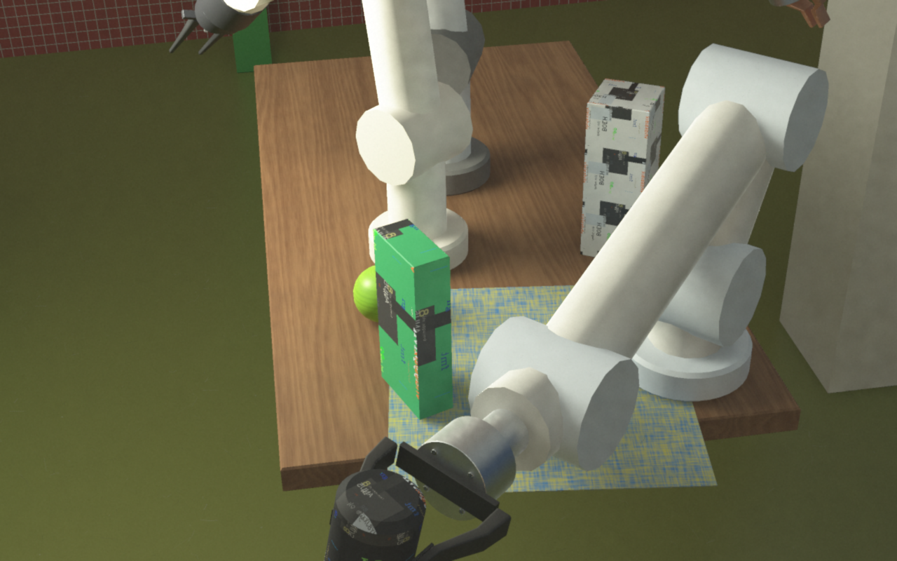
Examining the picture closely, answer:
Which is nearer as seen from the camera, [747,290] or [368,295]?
[747,290]

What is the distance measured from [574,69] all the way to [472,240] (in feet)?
1.708

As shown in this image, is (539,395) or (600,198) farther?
(600,198)

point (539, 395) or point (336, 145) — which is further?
point (336, 145)

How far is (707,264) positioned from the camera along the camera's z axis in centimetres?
115.9

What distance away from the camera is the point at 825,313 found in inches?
100.52

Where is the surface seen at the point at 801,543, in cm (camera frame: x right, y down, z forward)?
(63.0, 47.0, 223.0)

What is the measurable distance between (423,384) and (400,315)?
71 millimetres

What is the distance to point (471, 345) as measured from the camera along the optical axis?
130.1 centimetres

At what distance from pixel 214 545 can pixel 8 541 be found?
378 millimetres

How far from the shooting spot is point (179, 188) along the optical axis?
11.100 feet

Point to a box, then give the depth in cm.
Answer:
(618, 156), 136.3 cm

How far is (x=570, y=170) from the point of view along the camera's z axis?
162.4 cm

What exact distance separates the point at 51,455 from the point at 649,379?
1612mm

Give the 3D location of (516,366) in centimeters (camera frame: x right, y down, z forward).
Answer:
(5.5, 7.0, 102.4)

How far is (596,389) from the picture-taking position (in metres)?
0.990

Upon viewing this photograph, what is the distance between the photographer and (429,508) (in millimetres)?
2324

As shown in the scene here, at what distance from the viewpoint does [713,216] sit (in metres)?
1.114
